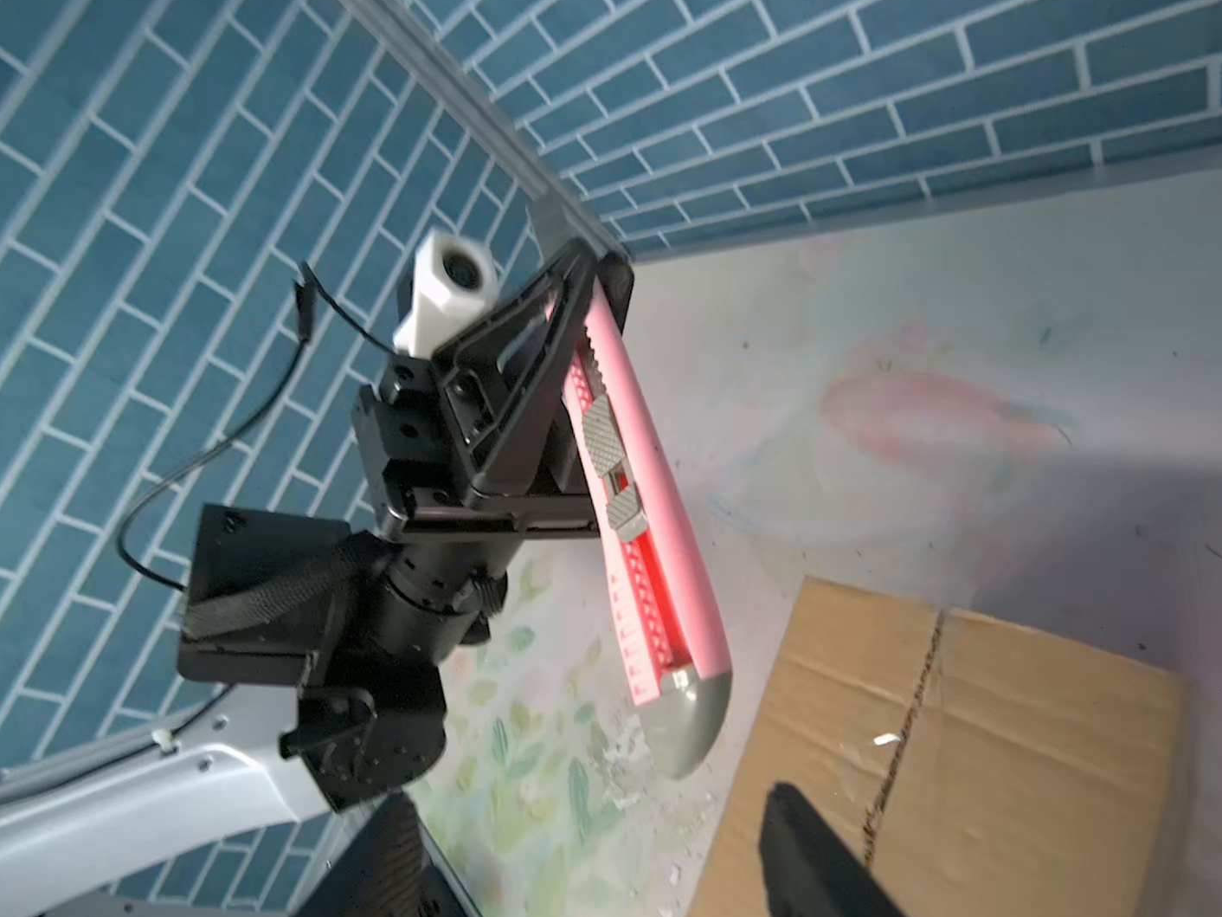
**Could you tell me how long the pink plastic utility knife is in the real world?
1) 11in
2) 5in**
2

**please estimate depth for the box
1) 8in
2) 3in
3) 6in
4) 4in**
1

